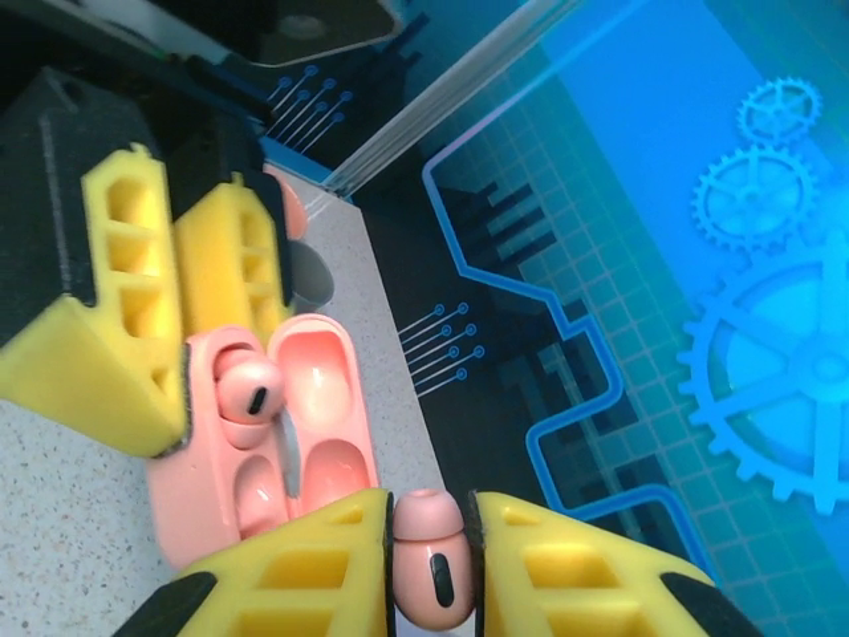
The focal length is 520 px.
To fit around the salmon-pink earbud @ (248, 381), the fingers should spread 0.6 inches.
